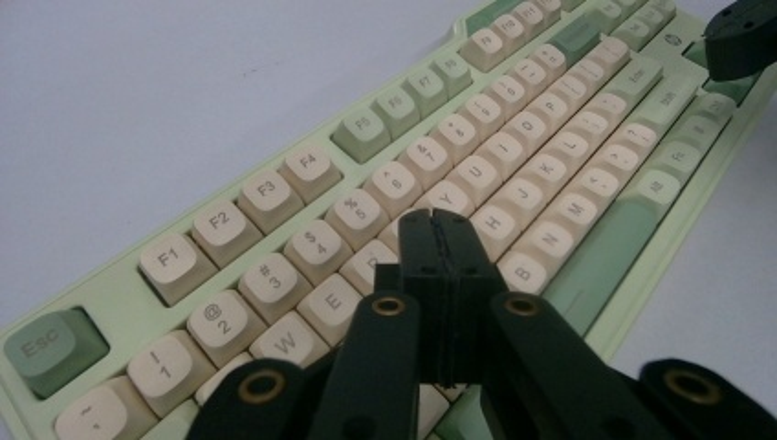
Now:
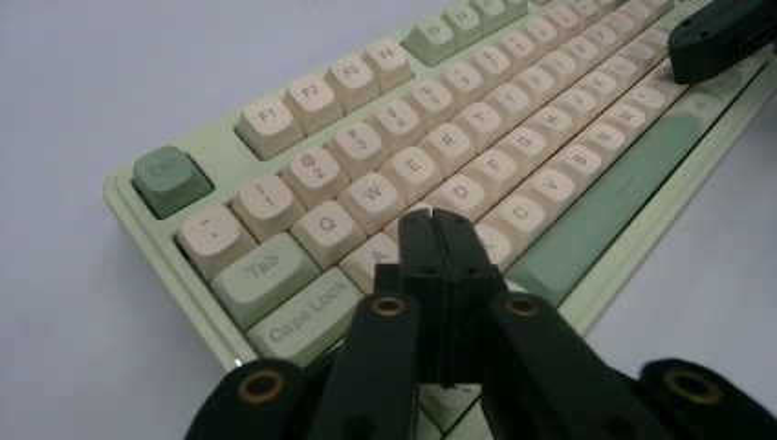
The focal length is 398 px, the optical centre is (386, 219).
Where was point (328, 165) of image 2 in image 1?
[235, 314]
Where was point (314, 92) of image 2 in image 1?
[223, 221]
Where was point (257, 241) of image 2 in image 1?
[158, 417]
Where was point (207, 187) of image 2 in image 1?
[101, 350]
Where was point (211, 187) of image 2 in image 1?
[106, 348]
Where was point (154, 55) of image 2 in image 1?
[76, 153]
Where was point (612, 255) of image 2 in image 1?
hidden
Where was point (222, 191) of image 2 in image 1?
[116, 355]
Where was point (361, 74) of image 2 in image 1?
[278, 191]
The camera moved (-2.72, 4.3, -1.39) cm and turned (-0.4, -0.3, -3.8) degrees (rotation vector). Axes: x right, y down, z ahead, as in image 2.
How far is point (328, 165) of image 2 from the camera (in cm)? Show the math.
Same point in image 1: (235, 314)
Lens distortion: small
Corrected for the turn = (235, 314) rotated by (0.4, 0.3, 3.8) degrees = (232, 301)
Parallax in y = 301 − 165 = 136 px
Pixels from centre = 301 − 219 = 82 px
Depth = (focal length × move down − pixels from centre × move ahead) / parallax = (398 × 4.3 − 82 × (-1.39)) / 136 = (1711.4 − (-113.98)) / 136 = 1825.38 / 136 = 13.4 cm
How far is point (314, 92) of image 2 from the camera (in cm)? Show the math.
Same point in image 1: (223, 221)
Lens distortion: small
Corrected for the turn = (223, 221) rotated by (0.4, 0.3, 3.8) degrees = (226, 208)
Parallax in y = 208 − 92 = 116 px
Pixels from centre = 208 − 219 = -11 px
Depth = (focal length × move down − pixels from centre × move ahead) / parallax = (398 × 4.3 − (-11) × (-1.39)) / 116 = (1711.4 − 15.29) / 116 = 1696.11 / 116 = 14.6 cm
